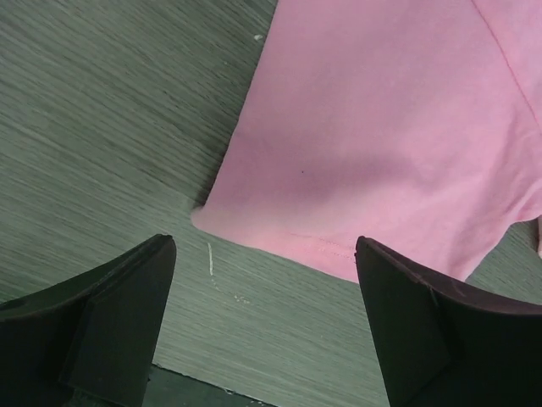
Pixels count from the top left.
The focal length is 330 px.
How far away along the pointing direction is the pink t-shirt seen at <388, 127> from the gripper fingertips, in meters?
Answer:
0.063 m
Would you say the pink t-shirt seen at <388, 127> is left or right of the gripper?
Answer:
Right
